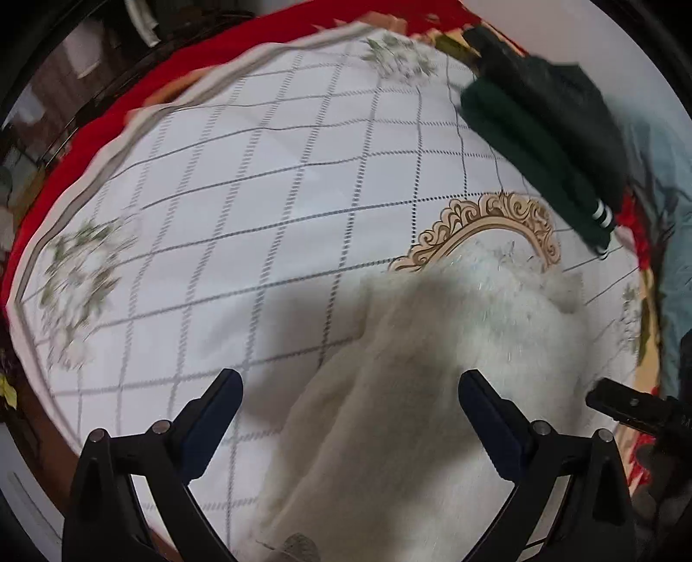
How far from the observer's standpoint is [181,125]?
0.25 metres

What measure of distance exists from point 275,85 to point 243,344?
37.7 centimetres

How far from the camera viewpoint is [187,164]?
256 millimetres

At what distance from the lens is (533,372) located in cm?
16.4

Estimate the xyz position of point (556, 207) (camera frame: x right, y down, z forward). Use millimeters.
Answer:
(340, -143, 309)

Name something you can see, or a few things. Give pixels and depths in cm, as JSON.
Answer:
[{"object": "white diamond-patterned tablecloth", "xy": [259, 194], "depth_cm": 26.9}]

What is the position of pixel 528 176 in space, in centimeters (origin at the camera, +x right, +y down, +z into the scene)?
(28.1, -18.4, 30.6)

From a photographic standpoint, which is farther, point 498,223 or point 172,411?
point 498,223

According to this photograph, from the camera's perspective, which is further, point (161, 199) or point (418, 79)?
point (418, 79)

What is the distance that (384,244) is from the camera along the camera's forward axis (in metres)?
0.28

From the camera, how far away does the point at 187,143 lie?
25.6 cm

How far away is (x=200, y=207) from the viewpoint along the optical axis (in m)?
0.25

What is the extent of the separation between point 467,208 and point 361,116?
0.20 m

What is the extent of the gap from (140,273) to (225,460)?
0.691 feet

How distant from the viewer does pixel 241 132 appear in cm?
27.7

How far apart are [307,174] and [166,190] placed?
17.7 cm

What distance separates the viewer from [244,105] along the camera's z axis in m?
0.28
